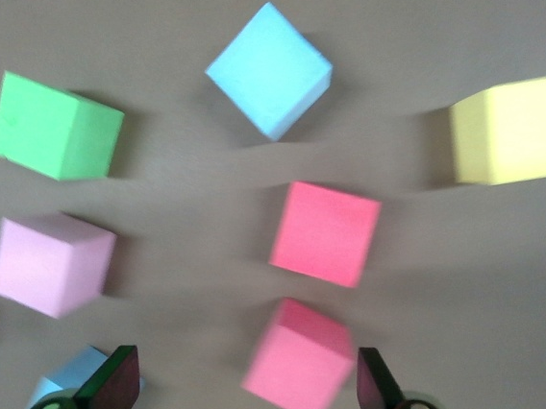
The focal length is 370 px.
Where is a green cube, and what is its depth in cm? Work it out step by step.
Location: (53, 132)
Opposite edges: (39, 172), (67, 91)
Size in the image = √((67 − 39)² + (172 − 91)²) = 86 px
Physical size ≈ 6.2 cm
Distance = focal length × physical size ÷ size in the image = 370 × 6.2 ÷ 86 = 26.7 cm
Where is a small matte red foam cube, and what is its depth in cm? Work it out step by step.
Location: (324, 235)
Opposite edges: (281, 221), (368, 245)
Size in the image = √((368 − 281)² + (245 − 221)²) = 90 px
Physical size ≈ 6.1 cm
Distance = focal length × physical size ÷ size in the image = 370 × 6.1 ÷ 90 = 25.1 cm
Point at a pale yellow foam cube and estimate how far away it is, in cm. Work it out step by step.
Location: (514, 128)
Opposite edges: (509, 84), (524, 179)
Size in the image = √((524 − 509)² + (179 − 84)²) = 96 px
Physical size ≈ 5.9 cm
Distance = focal length × physical size ÷ size in the image = 370 × 5.9 ÷ 96 = 22.7 cm
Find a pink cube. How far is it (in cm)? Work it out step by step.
Location: (303, 362)
Opposite edges: (279, 405), (325, 317)
Size in the image = √((325 − 279)² + (405 − 317)²) = 99 px
Physical size ≈ 7.9 cm
Distance = focal length × physical size ÷ size in the image = 370 × 7.9 ÷ 99 = 29.5 cm
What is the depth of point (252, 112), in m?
0.25
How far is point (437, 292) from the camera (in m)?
0.31
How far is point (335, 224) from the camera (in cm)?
25.2
